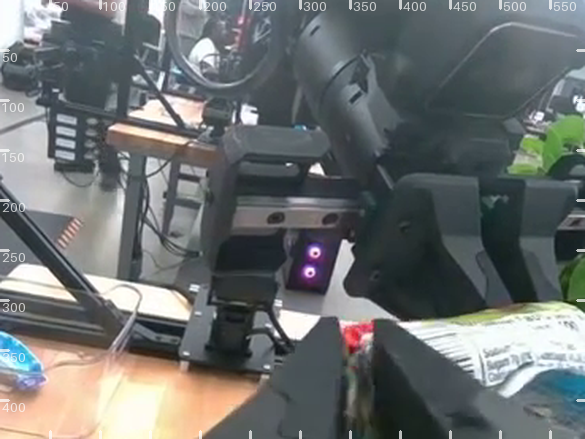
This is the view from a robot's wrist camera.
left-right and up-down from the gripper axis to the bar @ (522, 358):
Right by 4.0cm; down by 0.7cm.
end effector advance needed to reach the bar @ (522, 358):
1.0cm.
